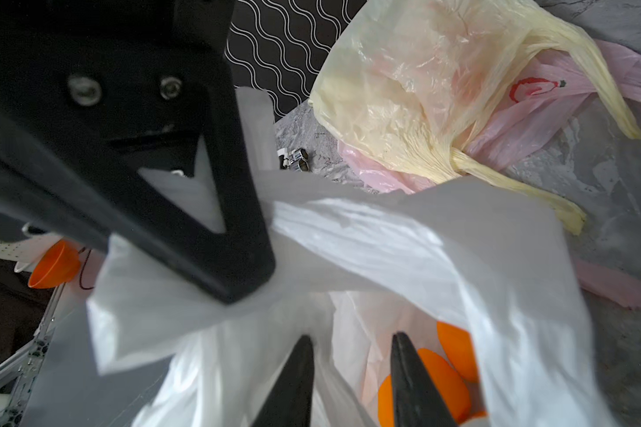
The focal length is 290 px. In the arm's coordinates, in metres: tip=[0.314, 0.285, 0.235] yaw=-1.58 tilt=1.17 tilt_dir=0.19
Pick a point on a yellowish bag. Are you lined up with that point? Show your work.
Yellowish bag: pixel (429, 55)
Spot straight below the gripper: (465, 402)
Offset right in the picture: about 0.044 m (measured parallel to the ground, though from here the point appears left of the landing spot)
Offset up in the picture: about 0.371 m
Picture right, in the arm's axes = (cos(yaw), sin(yaw)) = (cos(-1.58), sin(-1.58)) = (-0.009, -1.000)
Picture up, in the arm's axes = (-sin(yaw), cos(yaw)) = (1.000, -0.009)
Move = offset right * picture right + offset up * picture up = 0.044 * (-0.009, -1.000) + 0.371 * (1.000, -0.009) = (0.371, -0.047) m
Goal = tip + move = (0.314, 0.285) + (0.371, -0.047) = (0.685, 0.238) m
Length of the move = sqrt(0.371^2 + (-0.047)^2) = 0.374 m
Lined up (within 0.02 m)? 0.374 >= 0.02, so no
